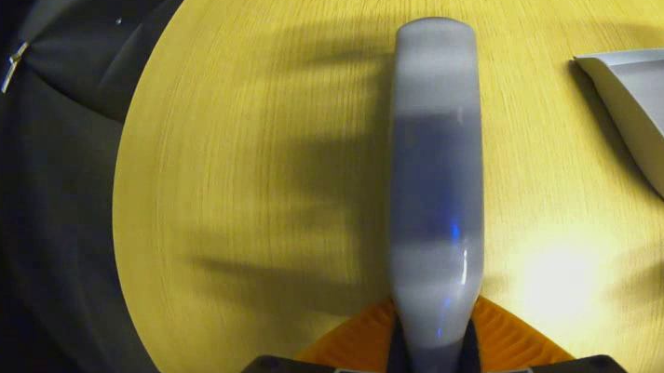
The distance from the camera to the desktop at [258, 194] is 173 millimetres.
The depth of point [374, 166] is 153 millimetres.
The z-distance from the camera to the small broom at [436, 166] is 101 millimetres.
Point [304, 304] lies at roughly 155 millimetres from the camera.
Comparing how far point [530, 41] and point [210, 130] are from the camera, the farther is point [210, 130].
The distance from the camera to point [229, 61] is 207 millimetres.
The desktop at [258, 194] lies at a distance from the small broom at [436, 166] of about 109 millimetres.
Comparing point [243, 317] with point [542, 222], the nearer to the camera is point [542, 222].
